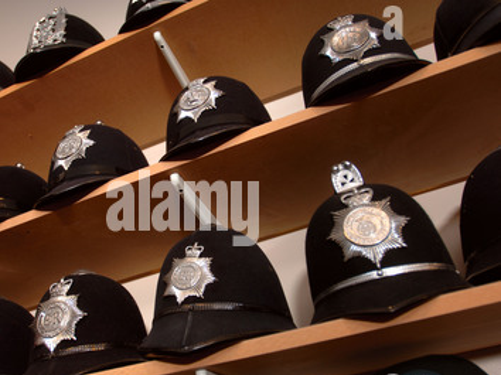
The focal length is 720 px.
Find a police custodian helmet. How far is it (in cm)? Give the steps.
Pixel: (372, 251)
Opposite edges: (314, 212), (445, 292)
Span in pixels = √((445 − 314)² + (292 − 212)²) = 153 px
Physical span ≈ 21.0 cm
Depth = focal length × physical span ÷ span in pixels = 720 × 21.0 ÷ 153 = 98.8 cm
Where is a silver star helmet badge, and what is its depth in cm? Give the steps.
Pixel: (364, 218)
Opposite edges: (338, 164), (379, 266)
Span in pixels = √((379 − 338)² + (266 − 164)²) = 110 px
Physical span ≈ 15.4 cm
Depth = focal length × physical span ÷ span in pixels = 720 × 15.4 ÷ 110 = 100.8 cm
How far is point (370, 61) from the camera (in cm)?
109.1
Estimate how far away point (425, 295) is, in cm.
90.0
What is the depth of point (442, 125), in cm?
112.8
